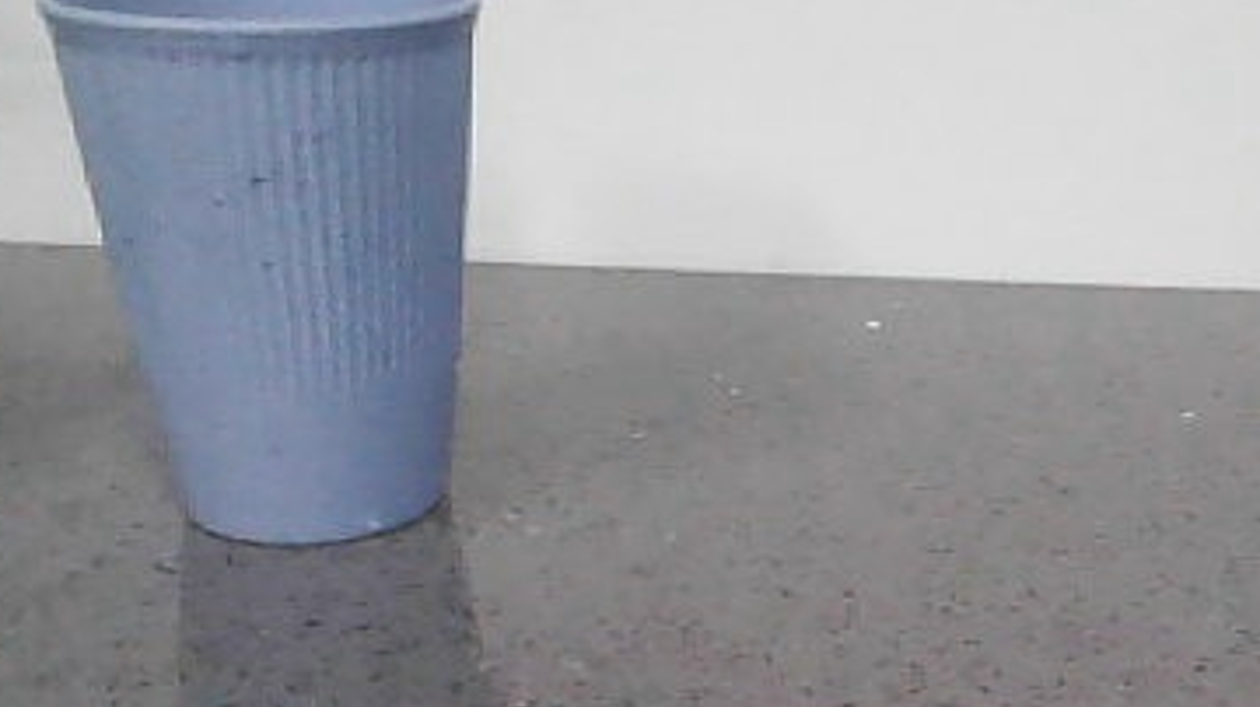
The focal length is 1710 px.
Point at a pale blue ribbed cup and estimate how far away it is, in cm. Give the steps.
Position in the image: (267, 243)
Edge pixels: (106, 255), (463, 255)
Size in pixels = 463 - 106 = 357 px
Actual size ~ 6.8 cm
Distance = focal length * actual size / size in pixels = 1710 * 6.8 / 357 = 32.6 cm
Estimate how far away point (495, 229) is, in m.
0.566
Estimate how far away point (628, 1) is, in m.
0.536
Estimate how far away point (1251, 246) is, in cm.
56.7
